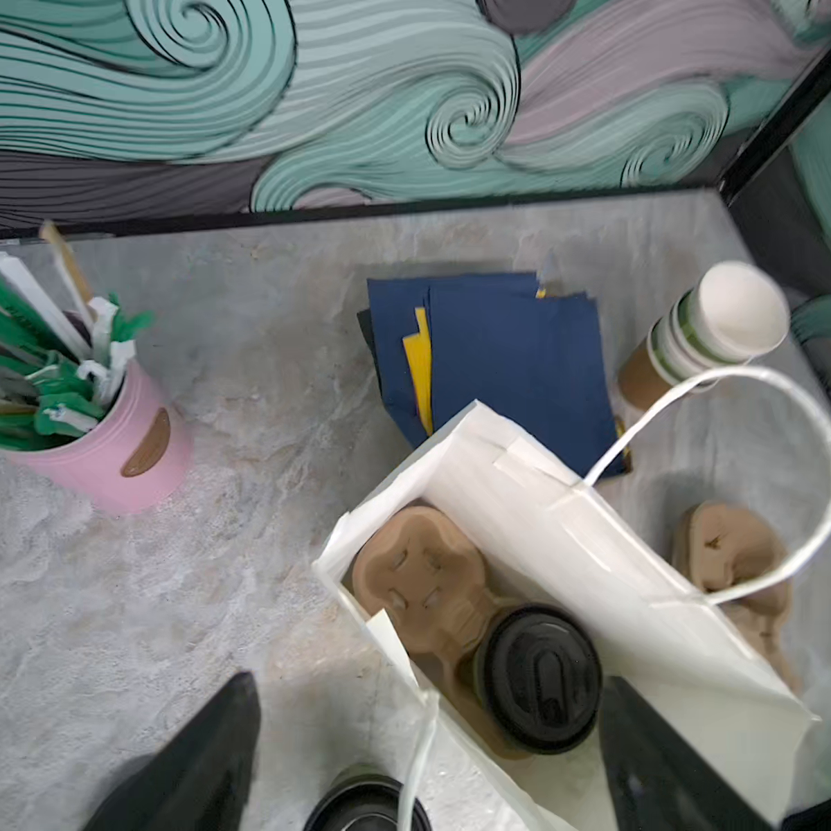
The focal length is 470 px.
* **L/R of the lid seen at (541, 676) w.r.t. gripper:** right
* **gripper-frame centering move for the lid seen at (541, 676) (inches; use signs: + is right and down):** [3.1, 7.6]
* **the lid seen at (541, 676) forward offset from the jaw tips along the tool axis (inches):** 5.8
